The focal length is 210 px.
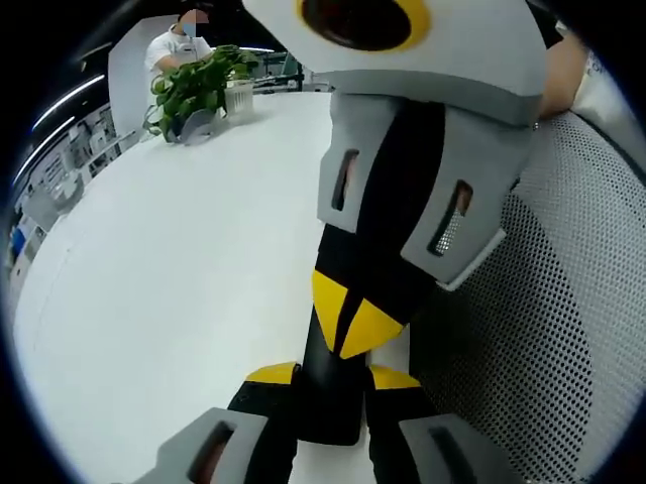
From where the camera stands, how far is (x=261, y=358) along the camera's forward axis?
123mm

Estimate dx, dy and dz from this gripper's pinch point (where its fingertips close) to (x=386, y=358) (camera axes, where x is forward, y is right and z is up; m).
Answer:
(0.004, 0.037, -0.016)

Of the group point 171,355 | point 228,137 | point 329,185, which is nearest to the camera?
point 329,185

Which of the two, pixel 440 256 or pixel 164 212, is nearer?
pixel 440 256

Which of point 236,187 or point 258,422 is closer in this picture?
point 258,422

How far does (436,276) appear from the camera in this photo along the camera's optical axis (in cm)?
6.8

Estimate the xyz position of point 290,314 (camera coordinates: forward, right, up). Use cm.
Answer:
(14.6, -3.1, -3.9)

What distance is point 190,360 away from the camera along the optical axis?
113 millimetres

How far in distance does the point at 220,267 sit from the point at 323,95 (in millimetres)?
1228

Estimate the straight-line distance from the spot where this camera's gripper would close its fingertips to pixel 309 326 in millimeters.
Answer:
18

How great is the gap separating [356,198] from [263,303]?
0.351 ft

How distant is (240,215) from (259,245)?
0.06m

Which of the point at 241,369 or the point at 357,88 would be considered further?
the point at 241,369

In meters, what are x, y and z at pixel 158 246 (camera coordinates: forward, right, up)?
(0.177, -0.194, 0.014)

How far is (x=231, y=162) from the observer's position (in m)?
0.30

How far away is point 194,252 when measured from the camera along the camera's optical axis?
17.6 cm

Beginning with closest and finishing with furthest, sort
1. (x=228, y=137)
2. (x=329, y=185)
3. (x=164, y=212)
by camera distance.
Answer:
1. (x=329, y=185)
2. (x=164, y=212)
3. (x=228, y=137)

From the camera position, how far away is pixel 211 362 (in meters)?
0.12

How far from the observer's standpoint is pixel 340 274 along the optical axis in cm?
9.4

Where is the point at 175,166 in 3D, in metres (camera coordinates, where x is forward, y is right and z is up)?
(0.309, -0.318, 0.184)

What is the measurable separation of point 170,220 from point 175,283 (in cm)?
10.8

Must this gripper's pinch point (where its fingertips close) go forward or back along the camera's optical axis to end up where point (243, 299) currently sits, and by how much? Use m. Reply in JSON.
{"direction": "forward", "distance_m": 0.025}

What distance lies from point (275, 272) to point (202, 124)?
0.51 m

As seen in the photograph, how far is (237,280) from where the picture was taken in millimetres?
160

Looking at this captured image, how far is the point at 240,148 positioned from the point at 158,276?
0.991 ft

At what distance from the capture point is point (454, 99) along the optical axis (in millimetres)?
44

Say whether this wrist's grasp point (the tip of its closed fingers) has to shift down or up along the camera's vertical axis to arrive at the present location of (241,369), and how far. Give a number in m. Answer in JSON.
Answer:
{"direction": "down", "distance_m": 0.022}
